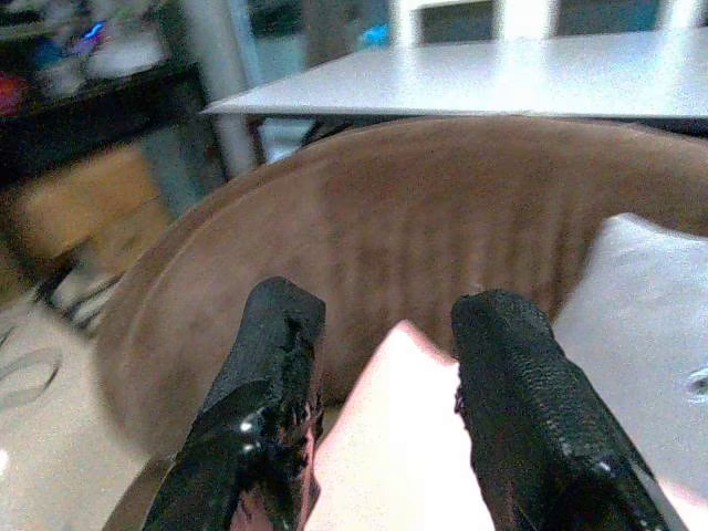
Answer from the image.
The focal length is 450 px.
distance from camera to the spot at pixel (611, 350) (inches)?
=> Maybe 12.6 inches.
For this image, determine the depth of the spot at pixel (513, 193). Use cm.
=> Roughly 50.4 centimetres.
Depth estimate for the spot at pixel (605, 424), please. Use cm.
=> About 5.8 centimetres from the camera.
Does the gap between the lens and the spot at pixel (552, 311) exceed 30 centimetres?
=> yes
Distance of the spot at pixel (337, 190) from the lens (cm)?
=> About 57.8 centimetres from the camera.
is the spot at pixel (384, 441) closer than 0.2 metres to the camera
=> no
